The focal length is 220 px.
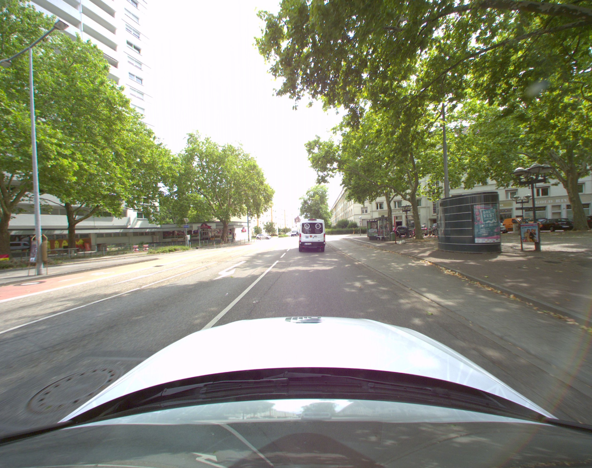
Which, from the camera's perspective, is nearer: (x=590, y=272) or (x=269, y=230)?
(x=590, y=272)

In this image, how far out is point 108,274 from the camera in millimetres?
10306

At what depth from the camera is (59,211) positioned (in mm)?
31602

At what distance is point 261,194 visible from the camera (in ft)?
130

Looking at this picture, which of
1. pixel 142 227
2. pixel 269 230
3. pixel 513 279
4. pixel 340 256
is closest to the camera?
pixel 513 279

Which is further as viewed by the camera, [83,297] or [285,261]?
[285,261]

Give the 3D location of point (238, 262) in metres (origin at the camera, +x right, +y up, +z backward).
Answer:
(-3.33, -1.58, -12.02)

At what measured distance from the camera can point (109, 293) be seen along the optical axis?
653 centimetres

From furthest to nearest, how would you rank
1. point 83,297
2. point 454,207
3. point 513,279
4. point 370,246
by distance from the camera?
1. point 370,246
2. point 454,207
3. point 83,297
4. point 513,279

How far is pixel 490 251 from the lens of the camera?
32.5 ft

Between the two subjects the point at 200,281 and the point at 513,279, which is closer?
the point at 513,279

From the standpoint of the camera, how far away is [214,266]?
1083 centimetres

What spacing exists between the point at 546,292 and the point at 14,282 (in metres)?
16.3

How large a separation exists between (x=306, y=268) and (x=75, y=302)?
7119 mm

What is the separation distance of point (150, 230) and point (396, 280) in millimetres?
44393

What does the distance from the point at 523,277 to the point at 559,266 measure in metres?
2.22

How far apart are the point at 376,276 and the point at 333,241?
66.8ft

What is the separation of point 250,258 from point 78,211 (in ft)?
99.2

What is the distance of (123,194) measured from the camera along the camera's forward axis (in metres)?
22.4

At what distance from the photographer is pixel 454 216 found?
10.9m

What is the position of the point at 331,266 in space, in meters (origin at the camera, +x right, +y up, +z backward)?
(1.43, -1.49, -9.92)

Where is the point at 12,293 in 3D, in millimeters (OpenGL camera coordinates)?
(-9301, -1939, -7164)

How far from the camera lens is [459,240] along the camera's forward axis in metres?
10.7
